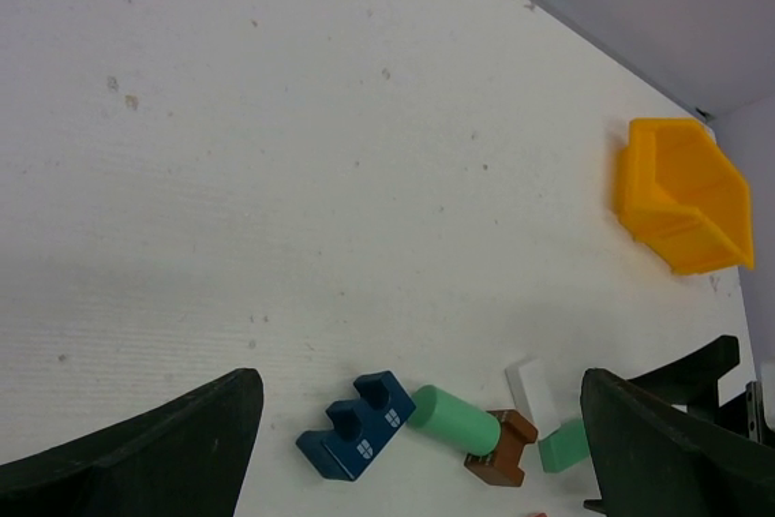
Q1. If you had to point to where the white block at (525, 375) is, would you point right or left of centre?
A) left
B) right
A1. B

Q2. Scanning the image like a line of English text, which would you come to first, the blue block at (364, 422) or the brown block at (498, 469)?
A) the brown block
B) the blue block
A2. B

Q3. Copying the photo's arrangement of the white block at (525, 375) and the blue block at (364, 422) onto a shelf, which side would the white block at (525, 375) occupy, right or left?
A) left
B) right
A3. B

